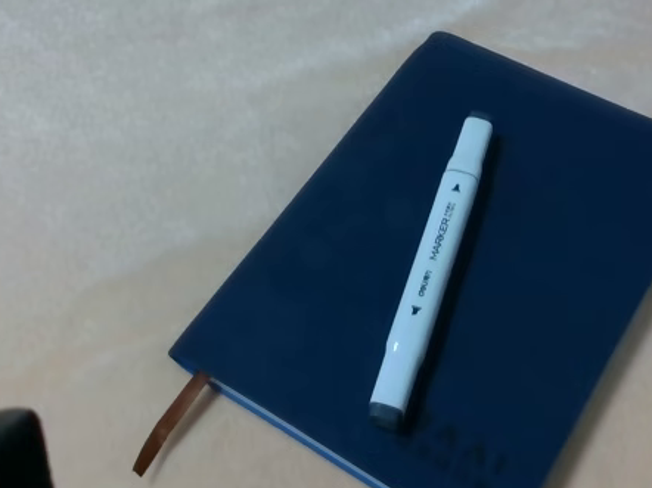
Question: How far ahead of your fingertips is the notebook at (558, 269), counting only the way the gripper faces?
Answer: 239 millimetres.

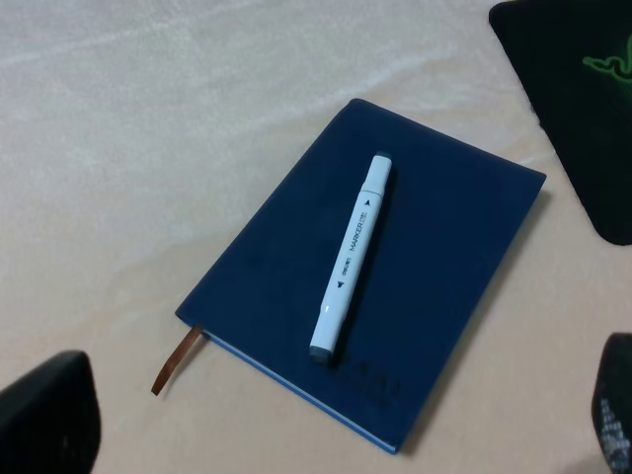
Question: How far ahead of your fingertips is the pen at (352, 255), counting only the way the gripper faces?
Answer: 226 millimetres.

